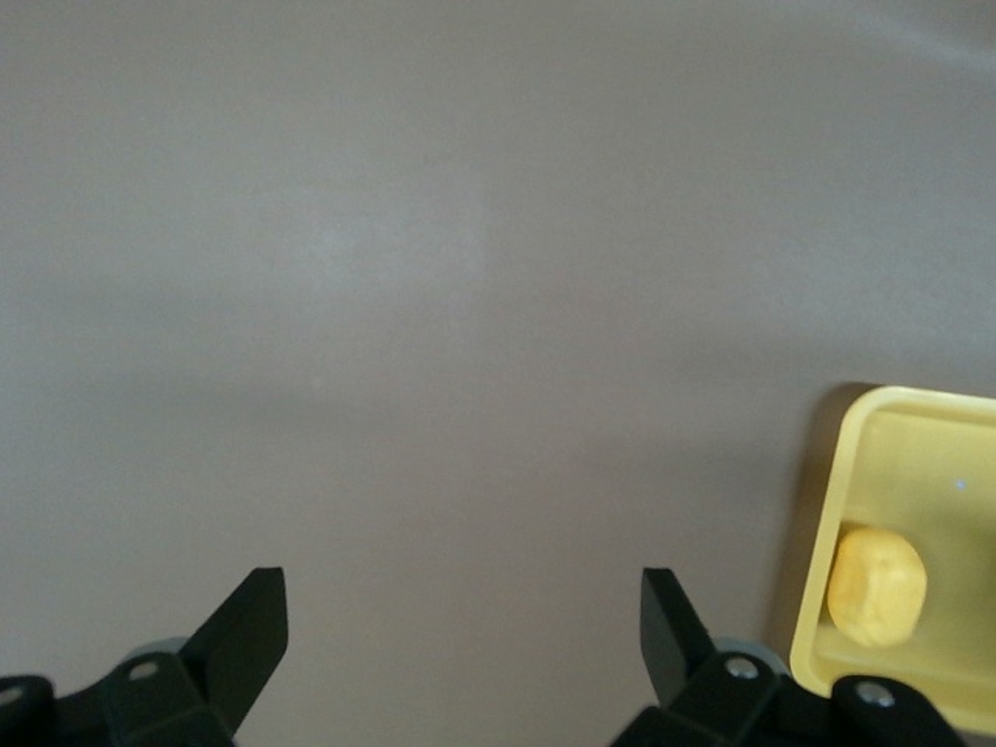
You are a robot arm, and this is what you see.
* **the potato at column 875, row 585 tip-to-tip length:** 91 millimetres
